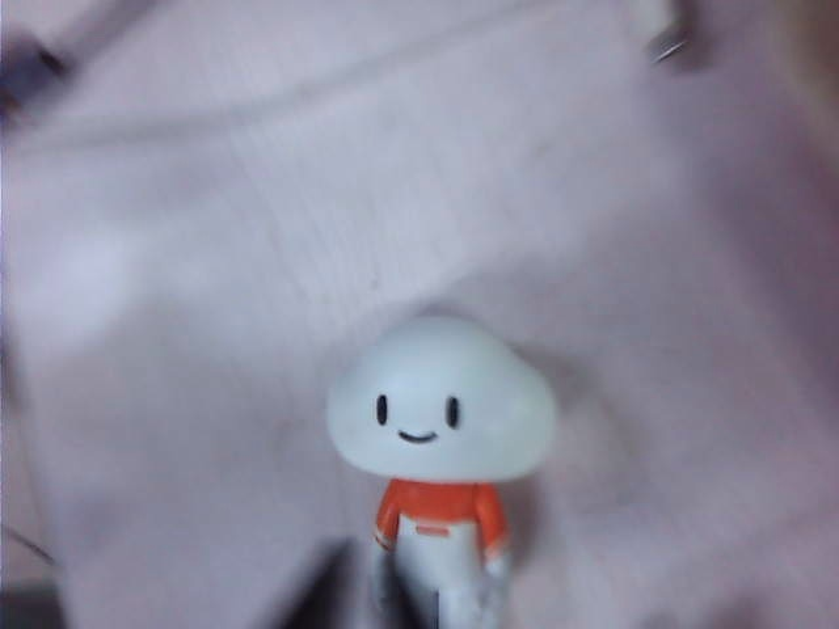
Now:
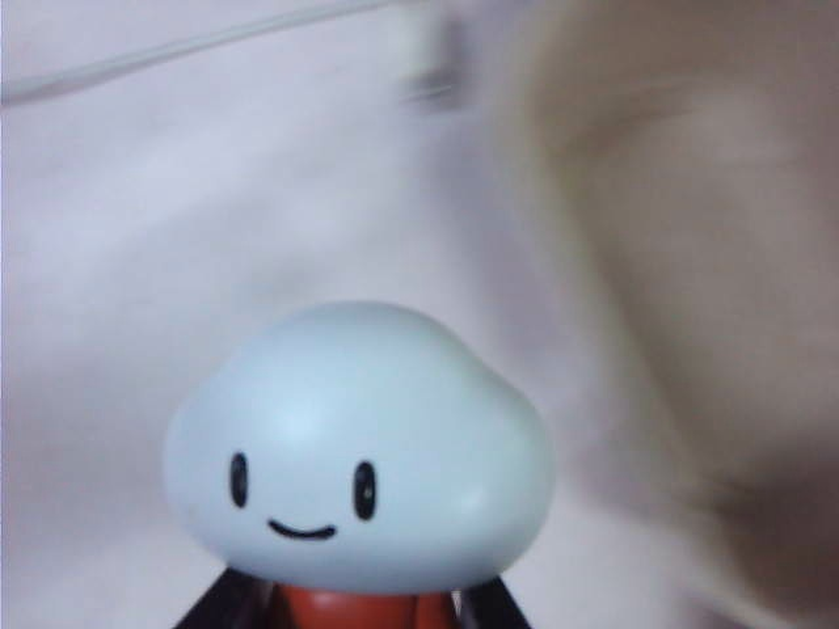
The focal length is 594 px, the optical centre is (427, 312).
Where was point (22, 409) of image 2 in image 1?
[275, 387]
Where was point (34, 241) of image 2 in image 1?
[295, 228]
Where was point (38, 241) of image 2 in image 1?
[298, 228]
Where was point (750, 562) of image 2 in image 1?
out of view
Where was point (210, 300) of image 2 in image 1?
[452, 285]
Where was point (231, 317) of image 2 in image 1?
[472, 303]
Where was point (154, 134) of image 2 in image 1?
[405, 121]
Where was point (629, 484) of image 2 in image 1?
out of view
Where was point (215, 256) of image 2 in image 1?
[459, 239]
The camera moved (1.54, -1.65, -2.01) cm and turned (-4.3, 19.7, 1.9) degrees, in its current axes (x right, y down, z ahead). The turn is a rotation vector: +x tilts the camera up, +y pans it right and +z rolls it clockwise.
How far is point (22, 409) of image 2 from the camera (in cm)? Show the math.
Same point in image 1: (275, 387)
Lens distortion: small
Corrected for the turn = (275, 387) rotated by (4.3, -19.7, -1.9) degrees = (30, 360)
Parallax in y = 360 - 409 = -49 px
Pixels from centre = 360 - 312 = 48 px
Depth = (focal length * move down - pixels from centre * move ahead) / parallax = (594 * (-1.65) - 48 * (-2.01)) / (-49) = (-980.1 - (-96.48)) / (-49) = -883.62 / (-49) = 18.0 cm
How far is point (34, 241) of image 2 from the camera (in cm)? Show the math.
Same point in image 1: (295, 228)
Lens distortion: small
Corrected for the turn = (295, 228) rotated by (4.3, -19.7, -1.9) degrees = (44, 174)
Parallax in y = 174 - 241 = -67 px
Pixels from centre = 174 - 312 = -138 px
Depth = (focal length * move down - pixels from centre * move ahead) / parallax = (594 * (-1.65) - (-138) * (-2.01)) / (-67) = (-980.1 - 277.38) / (-67) = -1257.48 / (-67) = 18.8 cm
